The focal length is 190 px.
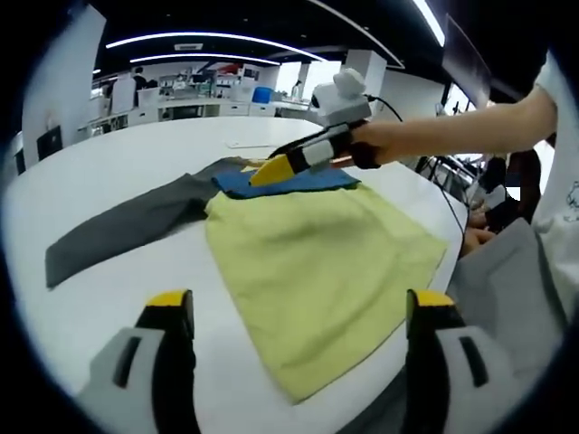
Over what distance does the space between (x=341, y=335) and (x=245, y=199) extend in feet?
0.77

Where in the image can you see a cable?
(449, 203)

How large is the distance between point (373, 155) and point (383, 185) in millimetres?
262

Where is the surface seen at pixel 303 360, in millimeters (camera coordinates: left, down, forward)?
(-5, 123, 123)

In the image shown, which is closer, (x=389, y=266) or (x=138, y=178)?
(x=389, y=266)

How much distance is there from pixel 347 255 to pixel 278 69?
8130mm

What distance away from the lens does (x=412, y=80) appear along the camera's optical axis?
358.4 centimetres

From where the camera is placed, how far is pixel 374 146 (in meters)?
0.24

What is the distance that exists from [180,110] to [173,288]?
3.35 metres

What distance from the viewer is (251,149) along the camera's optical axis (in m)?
0.51

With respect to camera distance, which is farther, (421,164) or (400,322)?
(421,164)

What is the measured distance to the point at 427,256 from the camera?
0.27 meters

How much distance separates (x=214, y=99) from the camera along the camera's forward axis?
7.595 feet

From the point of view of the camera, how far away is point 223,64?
4.87 m

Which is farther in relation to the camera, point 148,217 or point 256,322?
point 148,217

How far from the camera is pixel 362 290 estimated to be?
7.65 inches

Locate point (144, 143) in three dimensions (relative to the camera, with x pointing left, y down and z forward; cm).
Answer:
(51.7, -23.3, 45.6)

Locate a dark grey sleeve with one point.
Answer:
(127,226)

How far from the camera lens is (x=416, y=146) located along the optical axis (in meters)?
0.22

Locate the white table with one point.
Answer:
[118, 163]
